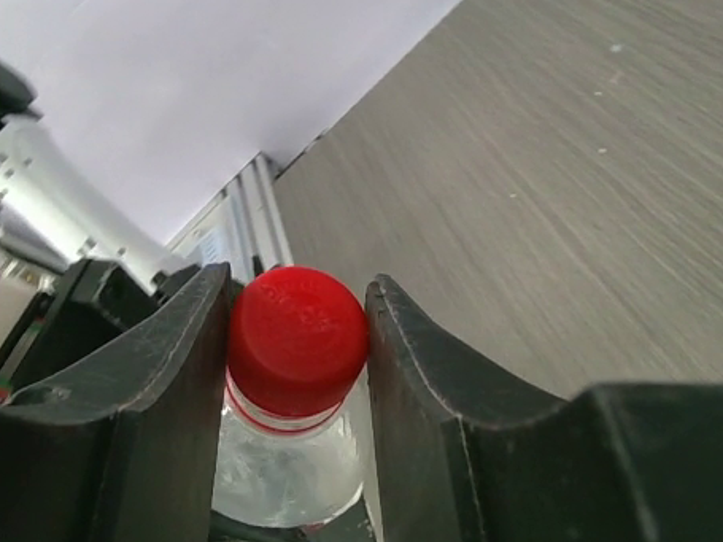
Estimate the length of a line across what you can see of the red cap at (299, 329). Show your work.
Actual span ≈ 3.2 cm
Endpoints: (290, 417), (306, 267)
Span in pixels = sqrt((306 - 290)^2 + (417 - 267)^2) = 151 px
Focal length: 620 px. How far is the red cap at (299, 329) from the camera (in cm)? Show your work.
Distance = focal length * actual span / span in pixels = 620 * 3.2 / 151 = 13.1 cm
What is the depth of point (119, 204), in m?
0.835
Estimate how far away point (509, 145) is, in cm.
52.0
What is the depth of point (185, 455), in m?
0.092
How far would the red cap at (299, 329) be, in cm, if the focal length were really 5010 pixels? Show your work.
Distance = focal length * actual span / span in pixels = 5010 * 3.2 / 151 = 106.2 cm
